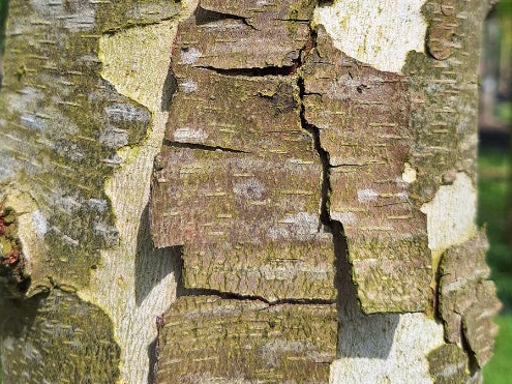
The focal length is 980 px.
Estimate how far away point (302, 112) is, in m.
0.388
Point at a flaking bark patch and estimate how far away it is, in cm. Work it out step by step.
Location: (369, 175)
Edge pixels: (320, 26), (402, 309)
Size in the image = sqrt((402 - 320)^2 + (309 - 26)^2) = 295 px
True size: about 11.8 cm
Distance from the camera = focal length * true size / size in the image = 980 * 11.8 / 295 = 39.2 cm
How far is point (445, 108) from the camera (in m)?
0.426
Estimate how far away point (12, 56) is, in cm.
45.5
